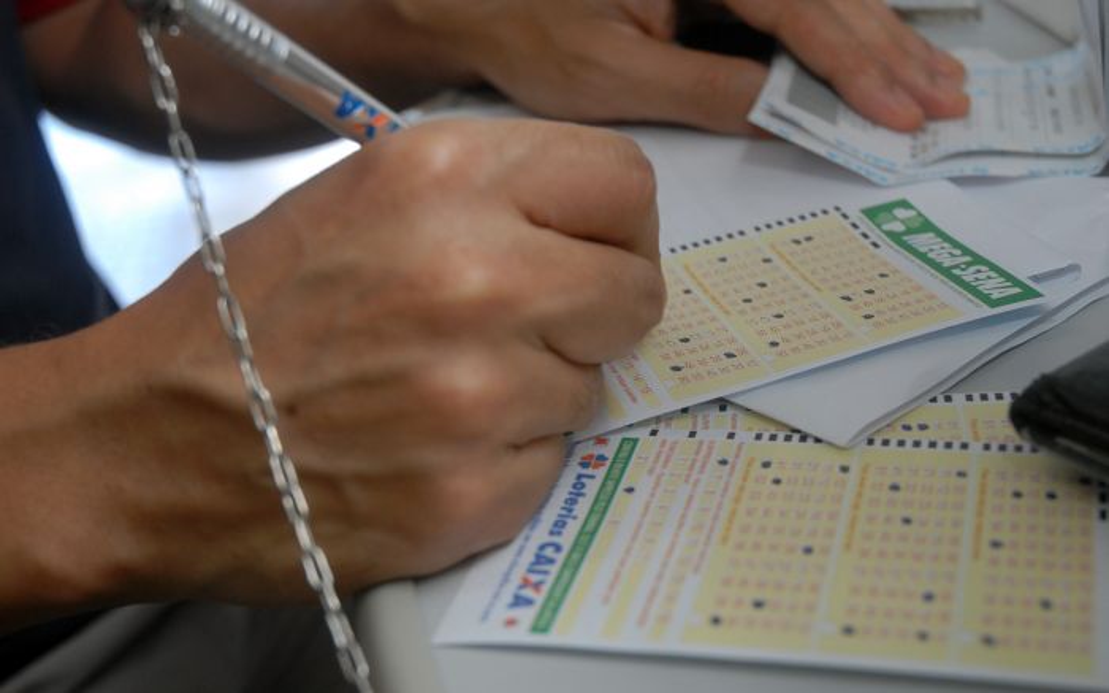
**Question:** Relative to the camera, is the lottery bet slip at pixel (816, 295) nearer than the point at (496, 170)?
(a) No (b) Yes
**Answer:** a

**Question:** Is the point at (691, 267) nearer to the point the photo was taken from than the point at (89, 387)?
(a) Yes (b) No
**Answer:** b

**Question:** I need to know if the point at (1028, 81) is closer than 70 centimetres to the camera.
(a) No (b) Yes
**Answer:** b

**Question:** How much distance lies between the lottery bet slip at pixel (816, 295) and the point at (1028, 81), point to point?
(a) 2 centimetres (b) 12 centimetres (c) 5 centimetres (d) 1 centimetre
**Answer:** b

